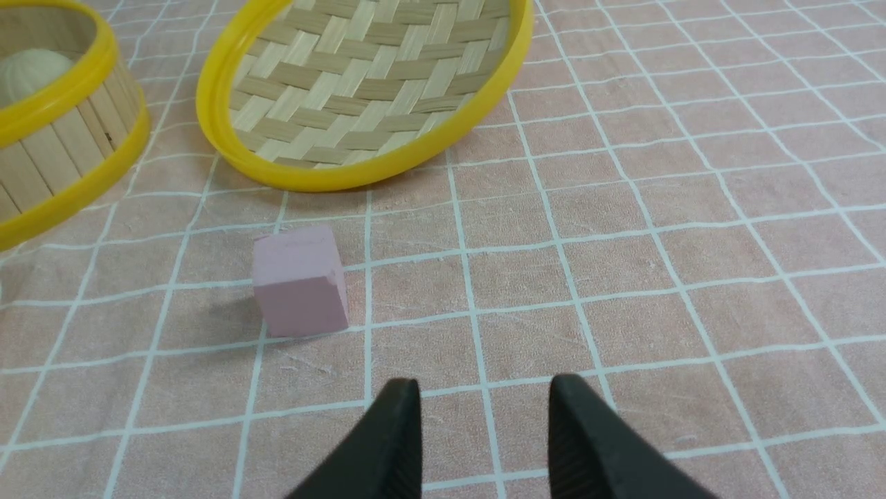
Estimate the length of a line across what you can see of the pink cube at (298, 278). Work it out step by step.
Actual size ≈ 4.7 cm
Edges: (291, 231), (307, 335)
Size in the image = √((307 - 291)² + (335 - 231)²) = 105 px
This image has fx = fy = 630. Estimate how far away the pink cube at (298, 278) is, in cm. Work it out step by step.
Depth = focal length · actual size / size in the image = 630 · 4.7 / 105 = 28.2 cm
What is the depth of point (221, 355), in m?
0.277
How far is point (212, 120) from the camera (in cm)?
40.2
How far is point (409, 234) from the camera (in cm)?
32.7
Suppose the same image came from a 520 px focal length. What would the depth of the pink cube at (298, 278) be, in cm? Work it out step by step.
Depth = focal length · actual size / size in the image = 520 · 4.7 / 105 = 23.3 cm
